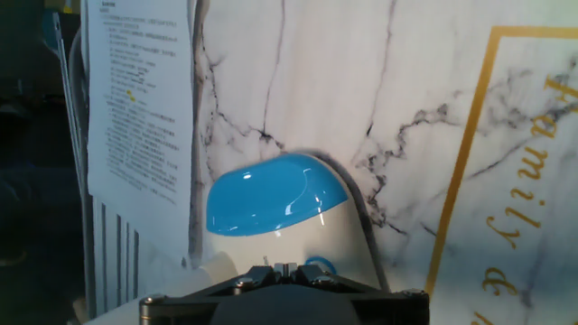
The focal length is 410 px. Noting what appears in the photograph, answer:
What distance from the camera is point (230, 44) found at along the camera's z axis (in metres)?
0.34

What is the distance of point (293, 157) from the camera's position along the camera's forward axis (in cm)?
29.4

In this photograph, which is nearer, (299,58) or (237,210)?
(299,58)

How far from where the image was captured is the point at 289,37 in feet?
0.98

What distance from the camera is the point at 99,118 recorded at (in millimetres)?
505

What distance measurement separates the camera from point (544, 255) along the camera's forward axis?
214 mm

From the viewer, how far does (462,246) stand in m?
0.24

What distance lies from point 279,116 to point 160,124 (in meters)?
0.16

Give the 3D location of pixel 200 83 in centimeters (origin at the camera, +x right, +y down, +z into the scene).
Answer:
(-8.2, -6.8, 37.0)

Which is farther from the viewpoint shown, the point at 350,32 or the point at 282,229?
the point at 282,229

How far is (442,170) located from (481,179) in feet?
0.07

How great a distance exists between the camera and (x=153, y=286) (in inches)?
19.72

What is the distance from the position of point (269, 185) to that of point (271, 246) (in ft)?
0.15

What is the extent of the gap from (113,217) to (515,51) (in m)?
0.50

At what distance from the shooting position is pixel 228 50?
0.34 meters

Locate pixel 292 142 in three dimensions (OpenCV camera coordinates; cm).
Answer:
(0.0, -1.3, 31.3)

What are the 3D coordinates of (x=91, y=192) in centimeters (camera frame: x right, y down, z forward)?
(-27.0, 4.6, 55.2)

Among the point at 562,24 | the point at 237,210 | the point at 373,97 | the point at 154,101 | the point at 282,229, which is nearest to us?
the point at 562,24

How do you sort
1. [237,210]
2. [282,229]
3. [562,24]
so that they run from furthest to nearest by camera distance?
[237,210] > [282,229] > [562,24]

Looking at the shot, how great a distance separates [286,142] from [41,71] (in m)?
1.80

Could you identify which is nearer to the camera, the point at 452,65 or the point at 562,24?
the point at 562,24

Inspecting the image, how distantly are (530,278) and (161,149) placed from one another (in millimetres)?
343

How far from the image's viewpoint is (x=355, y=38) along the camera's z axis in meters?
0.26
